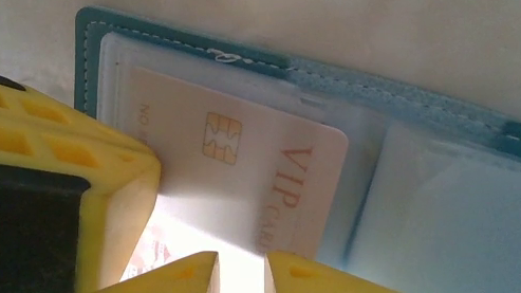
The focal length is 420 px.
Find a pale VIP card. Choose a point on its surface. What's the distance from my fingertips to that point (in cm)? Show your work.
Where the fingertips would meet: at (242, 270), depth: about 9.3 cm
Pale VIP card: at (253, 169), depth: about 9.6 cm
Ahead = object depth - fingertip depth = 9.6 - 9.3 = 0.3 cm
Right of the fingertips: about 0.2 cm
Down from the fingertips: about -2.2 cm
Total distance = sqrt(ahead^2 + right^2 + down^2) = sqrt(0.3^2 + 0.2^2 + (-2.2)^2) = 2.2 cm
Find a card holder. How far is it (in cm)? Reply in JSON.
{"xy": [452, 206], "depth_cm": 8.1}
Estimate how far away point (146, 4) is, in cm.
10.3
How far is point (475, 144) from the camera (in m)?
0.08
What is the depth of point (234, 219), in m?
0.10
